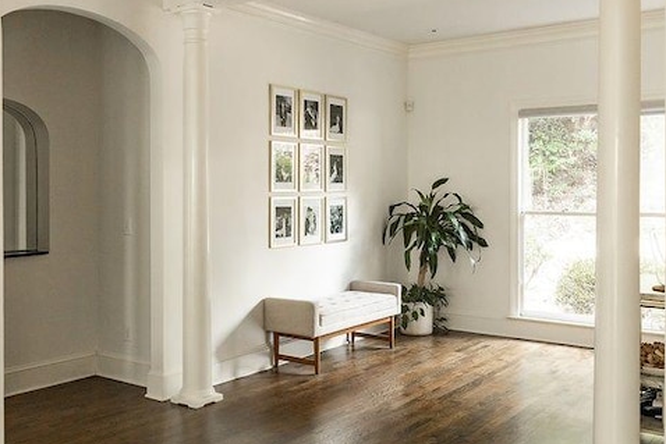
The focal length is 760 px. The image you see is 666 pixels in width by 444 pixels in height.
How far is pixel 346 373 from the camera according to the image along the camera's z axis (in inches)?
223

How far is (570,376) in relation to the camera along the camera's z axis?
5626 millimetres

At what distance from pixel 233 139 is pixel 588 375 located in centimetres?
316

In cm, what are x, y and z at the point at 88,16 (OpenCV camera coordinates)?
(-147, -124, 454)

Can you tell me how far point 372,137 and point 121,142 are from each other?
8.36ft

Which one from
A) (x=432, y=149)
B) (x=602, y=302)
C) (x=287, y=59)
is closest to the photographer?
(x=602, y=302)

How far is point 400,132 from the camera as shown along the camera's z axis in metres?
7.56

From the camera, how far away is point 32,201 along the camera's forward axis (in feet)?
17.5

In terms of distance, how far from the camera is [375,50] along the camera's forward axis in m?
7.10

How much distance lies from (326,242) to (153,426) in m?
2.57

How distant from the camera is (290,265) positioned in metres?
6.09

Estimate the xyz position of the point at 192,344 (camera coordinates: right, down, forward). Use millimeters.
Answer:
(-905, 792, 4858)

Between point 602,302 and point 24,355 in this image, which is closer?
point 602,302

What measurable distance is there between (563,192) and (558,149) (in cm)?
39

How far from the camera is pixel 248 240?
18.5ft

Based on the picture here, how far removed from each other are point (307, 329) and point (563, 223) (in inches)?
109

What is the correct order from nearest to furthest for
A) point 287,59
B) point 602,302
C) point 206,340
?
point 602,302 < point 206,340 < point 287,59

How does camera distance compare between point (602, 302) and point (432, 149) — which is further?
point (432, 149)

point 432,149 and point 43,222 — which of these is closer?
point 43,222

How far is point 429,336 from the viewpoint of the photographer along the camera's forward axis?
7.14 m

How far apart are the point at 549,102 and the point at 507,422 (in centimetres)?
336

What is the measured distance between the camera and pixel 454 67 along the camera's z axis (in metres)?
7.35

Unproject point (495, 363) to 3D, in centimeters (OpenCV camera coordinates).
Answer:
(129, 113, 602)
